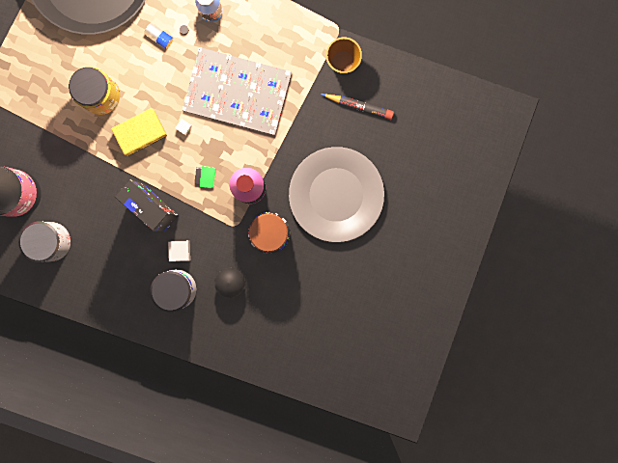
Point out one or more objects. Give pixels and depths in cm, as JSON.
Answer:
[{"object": "plate", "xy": [336, 194], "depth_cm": 230.8}, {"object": "bottle", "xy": [247, 185], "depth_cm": 213.1}]

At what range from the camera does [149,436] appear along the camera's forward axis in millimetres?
1880

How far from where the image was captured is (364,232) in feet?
7.525

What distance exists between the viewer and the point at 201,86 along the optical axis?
7.552 ft

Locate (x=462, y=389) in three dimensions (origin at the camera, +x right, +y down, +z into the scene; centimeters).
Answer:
(37.4, 38.6, 299.6)

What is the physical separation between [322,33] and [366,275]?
0.465 meters

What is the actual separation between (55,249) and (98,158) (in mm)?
211

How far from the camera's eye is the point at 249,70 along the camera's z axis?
230.2cm

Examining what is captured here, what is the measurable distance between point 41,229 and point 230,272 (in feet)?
1.151

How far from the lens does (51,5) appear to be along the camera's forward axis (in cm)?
230.5

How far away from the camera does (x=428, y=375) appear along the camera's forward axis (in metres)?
2.310

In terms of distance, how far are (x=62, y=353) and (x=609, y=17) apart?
1.566 metres

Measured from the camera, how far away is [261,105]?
7.550 feet

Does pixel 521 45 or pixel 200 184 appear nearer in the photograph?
pixel 200 184

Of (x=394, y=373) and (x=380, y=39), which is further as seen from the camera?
(x=380, y=39)

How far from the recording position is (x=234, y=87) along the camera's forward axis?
90.62 inches

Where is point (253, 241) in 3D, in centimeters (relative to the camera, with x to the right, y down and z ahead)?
(-10.0, 1.8, 220.0)
